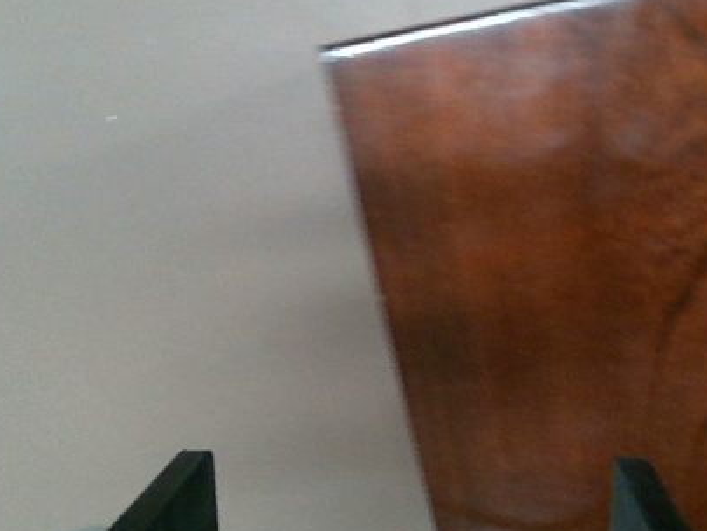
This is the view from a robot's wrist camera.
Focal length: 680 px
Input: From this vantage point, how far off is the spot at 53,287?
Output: about 0.566 m
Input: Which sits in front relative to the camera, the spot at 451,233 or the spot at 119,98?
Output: the spot at 451,233
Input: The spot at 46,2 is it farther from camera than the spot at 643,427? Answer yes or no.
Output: yes
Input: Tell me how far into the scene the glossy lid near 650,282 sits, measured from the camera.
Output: about 0.295 m
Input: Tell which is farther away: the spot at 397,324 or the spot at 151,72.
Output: the spot at 151,72
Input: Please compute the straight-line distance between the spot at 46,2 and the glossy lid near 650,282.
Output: about 0.449 m
